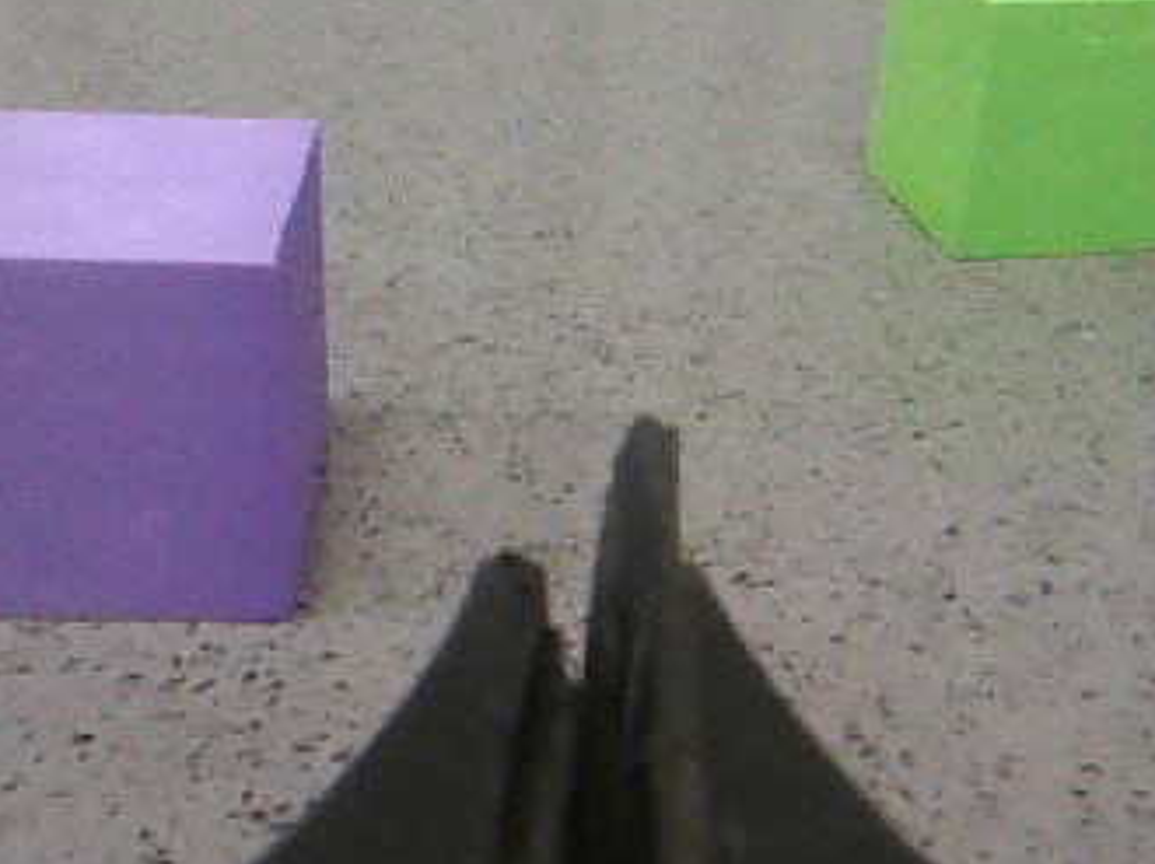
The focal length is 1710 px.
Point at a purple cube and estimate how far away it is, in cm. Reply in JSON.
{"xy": [82, 292], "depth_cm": 23.8}
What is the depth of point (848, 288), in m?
0.386
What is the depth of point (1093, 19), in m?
0.385
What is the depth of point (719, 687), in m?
0.099
